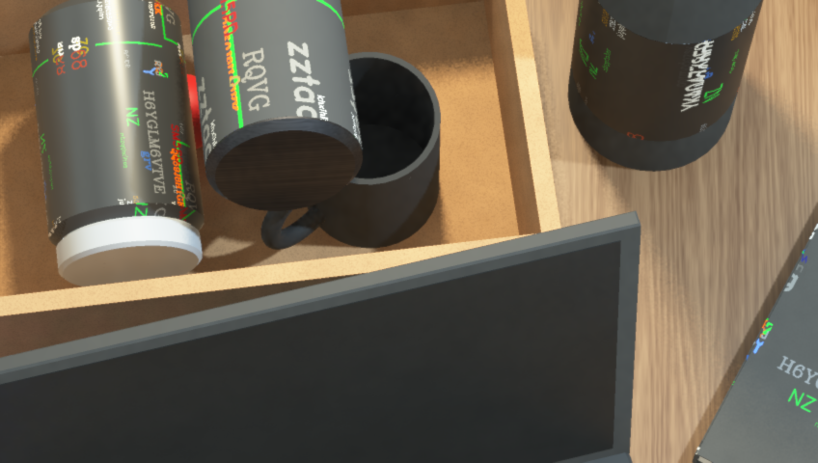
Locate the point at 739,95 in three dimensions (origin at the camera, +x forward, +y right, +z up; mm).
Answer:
(1381, 175, 72)

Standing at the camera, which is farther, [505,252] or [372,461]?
[372,461]

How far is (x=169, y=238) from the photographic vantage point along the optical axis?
1253 mm

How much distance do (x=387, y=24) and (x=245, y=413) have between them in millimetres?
300

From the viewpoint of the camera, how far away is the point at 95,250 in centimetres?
124.7

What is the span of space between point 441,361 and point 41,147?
24.5 centimetres

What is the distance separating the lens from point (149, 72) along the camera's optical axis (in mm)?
1275

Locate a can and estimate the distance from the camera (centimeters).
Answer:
(275, 100), 119.4 centimeters

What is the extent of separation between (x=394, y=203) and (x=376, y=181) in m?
0.03

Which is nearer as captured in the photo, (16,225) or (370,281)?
(370,281)

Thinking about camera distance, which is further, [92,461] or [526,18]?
[526,18]

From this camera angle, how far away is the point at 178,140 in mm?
1274

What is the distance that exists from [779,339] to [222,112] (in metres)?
0.32

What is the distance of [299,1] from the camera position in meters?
1.23

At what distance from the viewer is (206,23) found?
1235mm

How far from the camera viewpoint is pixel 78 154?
1.26 meters

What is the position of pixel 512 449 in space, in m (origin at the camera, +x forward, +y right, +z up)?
(1.264, 0.050, -0.106)

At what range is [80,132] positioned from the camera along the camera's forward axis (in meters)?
1.26
